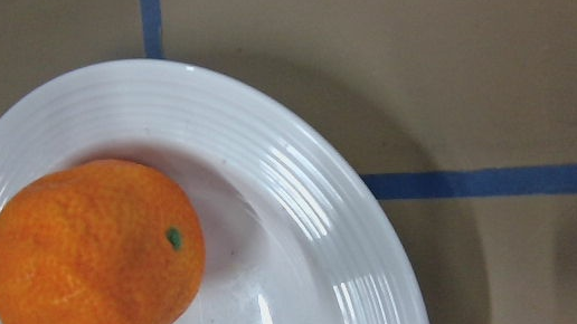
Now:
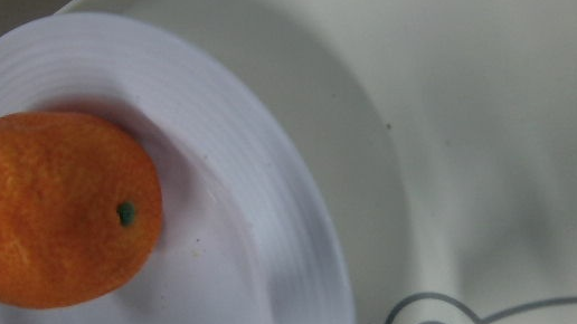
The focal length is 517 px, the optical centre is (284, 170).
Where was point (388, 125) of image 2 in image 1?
out of view
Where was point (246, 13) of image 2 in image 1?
out of view
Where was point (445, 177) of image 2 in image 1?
out of view
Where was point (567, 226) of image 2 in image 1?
out of view
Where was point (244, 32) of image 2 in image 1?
out of view
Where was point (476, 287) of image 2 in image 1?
out of view
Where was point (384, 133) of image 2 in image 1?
out of view
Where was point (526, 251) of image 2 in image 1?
out of view
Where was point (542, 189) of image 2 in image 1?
out of view
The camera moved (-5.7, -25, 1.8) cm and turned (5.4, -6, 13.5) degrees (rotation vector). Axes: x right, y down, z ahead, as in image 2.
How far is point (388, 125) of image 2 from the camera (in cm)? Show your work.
In image 1: out of view, so can't triangulate
Depth: about 17.1 cm
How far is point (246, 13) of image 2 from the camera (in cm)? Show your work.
In image 1: out of view, so can't triangulate
Depth: about 18.8 cm
